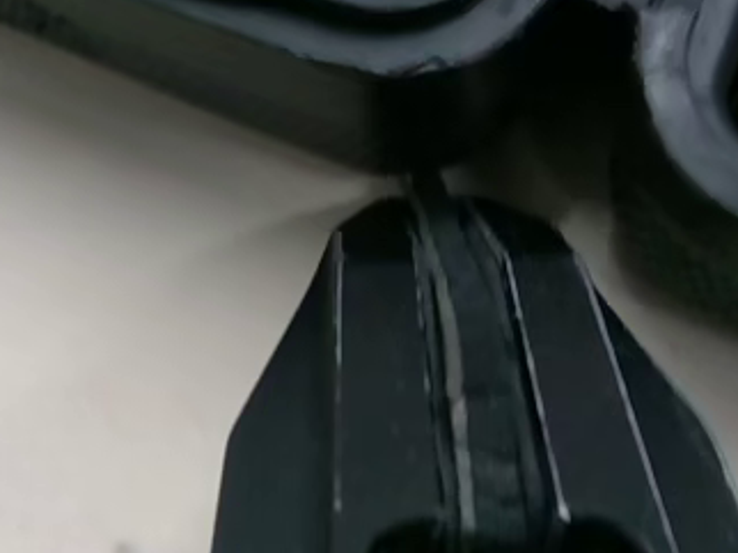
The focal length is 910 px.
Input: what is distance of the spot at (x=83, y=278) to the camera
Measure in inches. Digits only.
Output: 3.9
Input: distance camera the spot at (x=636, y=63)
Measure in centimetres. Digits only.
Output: 7.2
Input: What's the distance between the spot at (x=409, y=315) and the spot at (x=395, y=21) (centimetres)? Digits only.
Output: 2.5
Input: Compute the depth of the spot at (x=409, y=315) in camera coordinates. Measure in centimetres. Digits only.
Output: 6.7
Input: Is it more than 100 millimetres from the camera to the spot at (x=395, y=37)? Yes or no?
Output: no
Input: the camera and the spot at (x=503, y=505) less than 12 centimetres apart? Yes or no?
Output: yes
